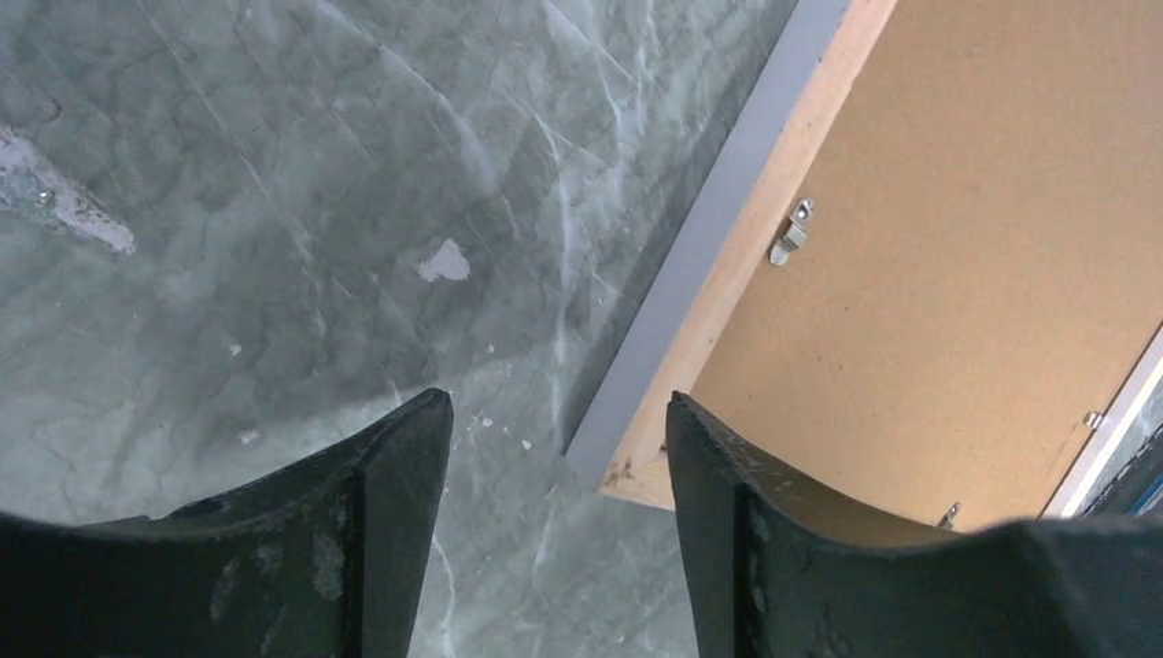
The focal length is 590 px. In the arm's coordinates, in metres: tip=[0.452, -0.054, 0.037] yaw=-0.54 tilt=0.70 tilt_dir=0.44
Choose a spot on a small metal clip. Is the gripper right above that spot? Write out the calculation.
Small metal clip: pixel (793, 239)
Spot straight below the gripper: (523, 368)
Gap right in the picture ≈ 0.083 m
Gap up in the picture ≈ 0.035 m
Picture right, in the arm's axes = (cos(yaw), sin(yaw)) = (cos(-0.54), sin(-0.54)) = (0.858, -0.514)
Picture up, in the arm's axes = (-sin(yaw), cos(yaw)) = (0.514, 0.858)
Move = gap right × picture right + gap up × picture up = 0.083 × (0.858, -0.514) + 0.035 × (0.514, 0.858) = (0.089, -0.013) m
New position = tip + move = (0.452, -0.054) + (0.089, -0.013) = (0.541, -0.067) m
Distance to move = √(0.089² + (-0.013)²) = 0.090 m
Lined up (within 0.02 m)? 0.090 ≥ 0.02, so no
